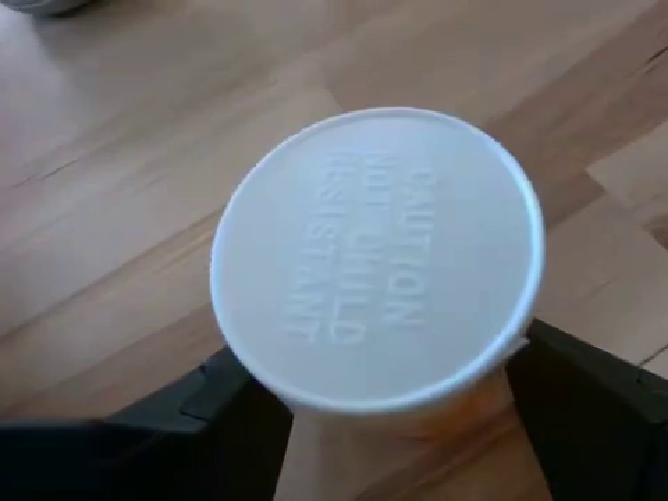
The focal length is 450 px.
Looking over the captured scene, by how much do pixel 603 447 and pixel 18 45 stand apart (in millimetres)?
308

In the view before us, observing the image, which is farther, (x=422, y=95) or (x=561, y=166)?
(x=422, y=95)

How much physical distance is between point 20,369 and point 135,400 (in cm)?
4.6

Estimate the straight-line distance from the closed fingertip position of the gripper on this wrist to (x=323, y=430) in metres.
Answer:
0.034

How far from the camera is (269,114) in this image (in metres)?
0.173

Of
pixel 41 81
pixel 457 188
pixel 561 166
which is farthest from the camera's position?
pixel 41 81

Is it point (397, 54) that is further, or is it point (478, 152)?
point (397, 54)

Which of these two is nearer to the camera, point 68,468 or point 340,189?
point 68,468

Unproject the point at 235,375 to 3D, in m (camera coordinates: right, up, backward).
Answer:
(-0.015, -0.020, -0.072)

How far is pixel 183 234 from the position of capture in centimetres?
15.8

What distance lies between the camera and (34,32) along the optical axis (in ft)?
0.824

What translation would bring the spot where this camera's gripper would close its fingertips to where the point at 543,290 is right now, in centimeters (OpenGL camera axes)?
(3.6, 1.0, -0.6)

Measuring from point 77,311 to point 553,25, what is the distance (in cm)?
19.2

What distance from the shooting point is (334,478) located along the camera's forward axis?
0.109 m

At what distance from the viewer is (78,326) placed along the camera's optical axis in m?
0.152

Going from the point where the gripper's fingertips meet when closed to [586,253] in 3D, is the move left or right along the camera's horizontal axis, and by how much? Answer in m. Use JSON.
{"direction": "right", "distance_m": 0.049}

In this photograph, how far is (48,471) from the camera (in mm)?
36

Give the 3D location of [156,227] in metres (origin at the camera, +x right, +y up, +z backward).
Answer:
(-0.062, 0.008, -0.163)

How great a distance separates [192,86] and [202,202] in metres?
0.062

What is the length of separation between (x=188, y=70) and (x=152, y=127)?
0.032 meters

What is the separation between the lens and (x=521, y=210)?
0.068 meters

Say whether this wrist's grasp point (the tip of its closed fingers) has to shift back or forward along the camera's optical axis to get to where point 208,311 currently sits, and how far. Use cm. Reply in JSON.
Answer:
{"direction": "forward", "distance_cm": 3.3}

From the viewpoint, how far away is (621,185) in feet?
0.396

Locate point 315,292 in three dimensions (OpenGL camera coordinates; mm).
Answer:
(-3, -7, -70)

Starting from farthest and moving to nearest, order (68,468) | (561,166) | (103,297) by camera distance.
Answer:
1. (103,297)
2. (561,166)
3. (68,468)

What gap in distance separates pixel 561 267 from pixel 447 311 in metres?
0.068

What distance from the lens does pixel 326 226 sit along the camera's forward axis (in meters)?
0.075
